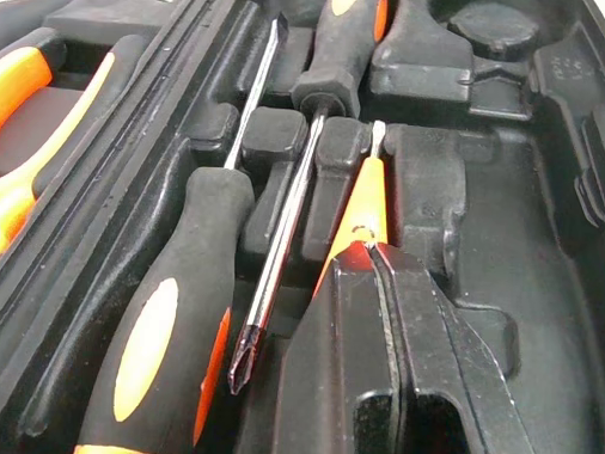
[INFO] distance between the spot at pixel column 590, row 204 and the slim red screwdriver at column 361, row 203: 2.4 inches
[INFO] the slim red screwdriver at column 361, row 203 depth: 4.8 inches
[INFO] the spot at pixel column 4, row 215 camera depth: 4.8 inches
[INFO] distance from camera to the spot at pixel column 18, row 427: 3.6 inches
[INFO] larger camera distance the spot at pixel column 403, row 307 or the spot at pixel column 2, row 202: the spot at pixel column 2, row 202
